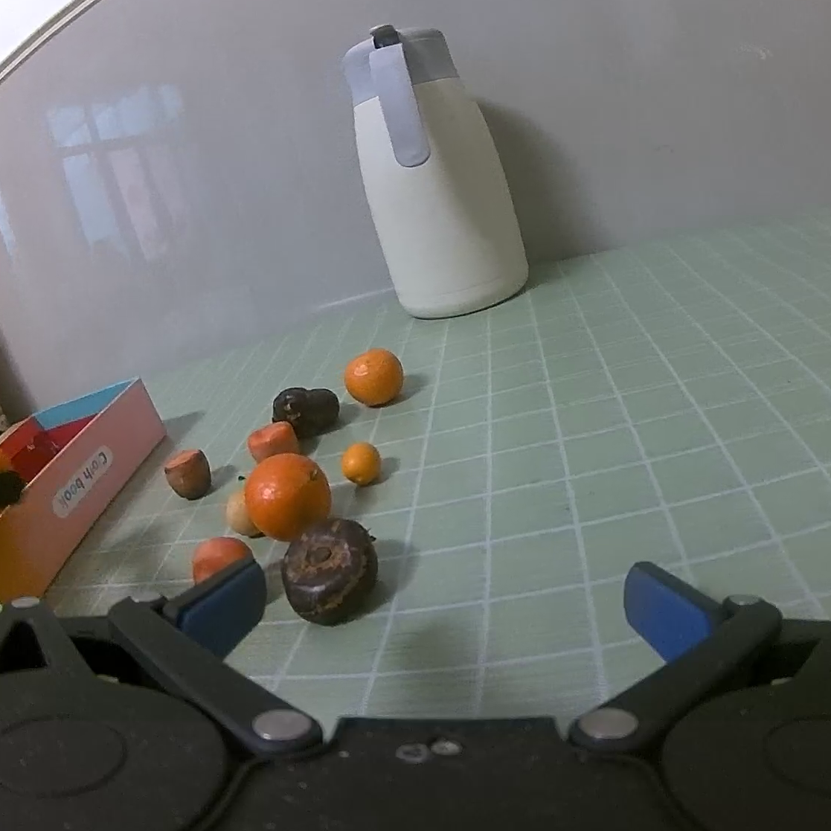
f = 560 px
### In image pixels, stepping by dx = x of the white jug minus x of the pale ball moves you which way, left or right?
right

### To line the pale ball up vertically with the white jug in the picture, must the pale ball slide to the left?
no

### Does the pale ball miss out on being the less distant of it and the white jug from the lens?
no

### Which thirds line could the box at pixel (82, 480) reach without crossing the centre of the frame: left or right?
left

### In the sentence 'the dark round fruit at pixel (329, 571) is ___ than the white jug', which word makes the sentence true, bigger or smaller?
smaller

